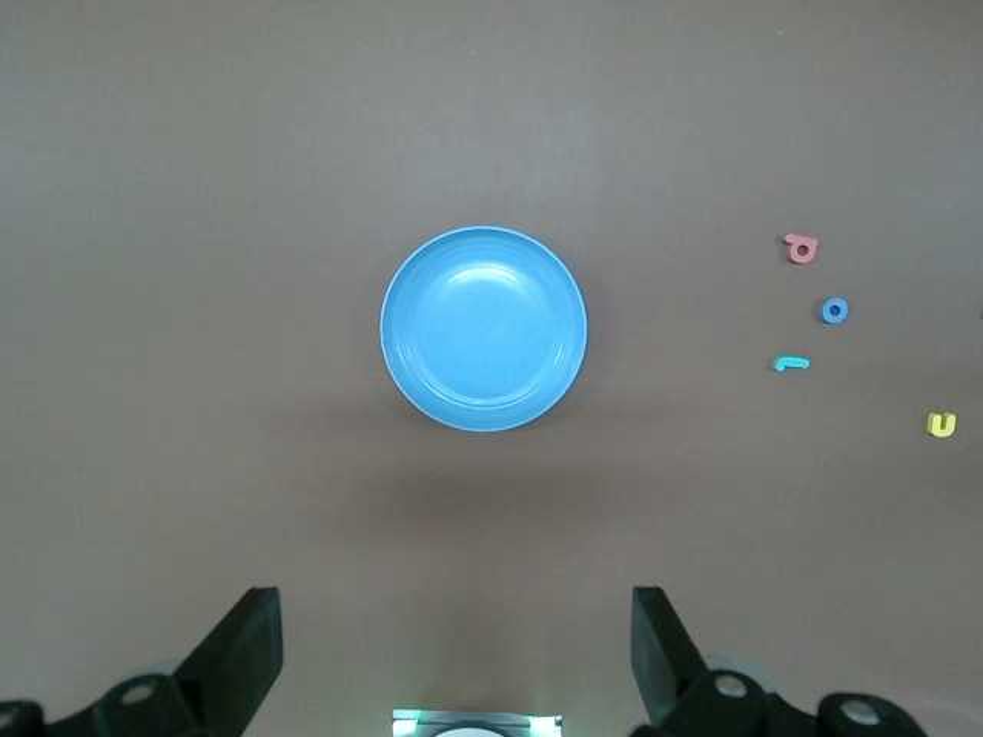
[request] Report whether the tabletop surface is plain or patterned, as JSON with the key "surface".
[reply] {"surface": "plain"}
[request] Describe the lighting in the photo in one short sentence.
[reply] The scene is lit fairly dimly and softly, with a bright reflection on the plate.
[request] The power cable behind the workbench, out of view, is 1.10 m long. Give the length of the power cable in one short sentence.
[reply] The power cable is 1.10 m long.
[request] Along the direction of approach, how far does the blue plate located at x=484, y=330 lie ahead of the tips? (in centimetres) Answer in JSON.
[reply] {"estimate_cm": 43.1}
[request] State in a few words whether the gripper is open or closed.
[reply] Wide open
